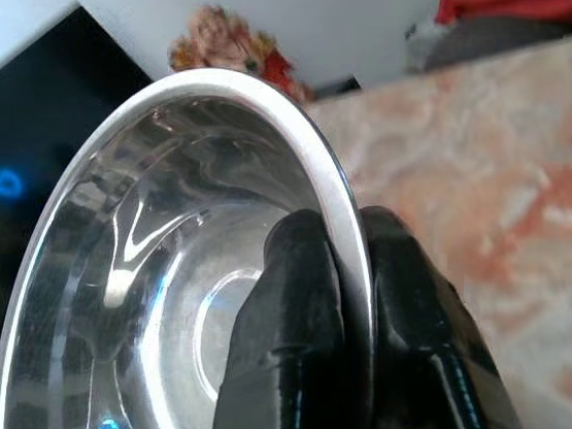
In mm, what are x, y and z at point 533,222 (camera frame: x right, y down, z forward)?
(156, 5, 257)

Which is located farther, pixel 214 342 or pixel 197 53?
pixel 197 53

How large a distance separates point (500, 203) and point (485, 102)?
139mm

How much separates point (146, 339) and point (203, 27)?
4.183ft

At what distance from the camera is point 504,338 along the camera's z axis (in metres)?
0.220

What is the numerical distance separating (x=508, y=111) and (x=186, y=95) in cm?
32.4

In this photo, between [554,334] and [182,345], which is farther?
[554,334]

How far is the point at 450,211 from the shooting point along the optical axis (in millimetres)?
314

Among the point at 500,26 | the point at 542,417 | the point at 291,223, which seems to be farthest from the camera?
the point at 500,26

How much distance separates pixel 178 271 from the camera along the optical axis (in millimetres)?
158

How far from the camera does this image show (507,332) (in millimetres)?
221

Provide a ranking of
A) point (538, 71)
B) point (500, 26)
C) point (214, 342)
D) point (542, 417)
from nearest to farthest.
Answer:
point (214, 342) < point (542, 417) < point (538, 71) < point (500, 26)

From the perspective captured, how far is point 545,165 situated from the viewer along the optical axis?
0.282 meters

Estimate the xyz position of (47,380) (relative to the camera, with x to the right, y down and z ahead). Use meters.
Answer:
(-0.086, 0.060, 0.152)

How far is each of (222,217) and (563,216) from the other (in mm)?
214

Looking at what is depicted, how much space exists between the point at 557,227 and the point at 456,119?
18.1 centimetres

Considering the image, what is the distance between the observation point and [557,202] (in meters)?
0.255

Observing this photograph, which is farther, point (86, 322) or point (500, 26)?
point (500, 26)

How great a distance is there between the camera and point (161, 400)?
0.148 meters

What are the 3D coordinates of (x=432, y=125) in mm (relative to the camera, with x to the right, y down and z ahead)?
(149, -91, 419)

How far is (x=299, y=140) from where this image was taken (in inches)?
3.18

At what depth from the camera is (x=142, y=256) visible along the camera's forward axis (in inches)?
6.32

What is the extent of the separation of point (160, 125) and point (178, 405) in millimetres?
95
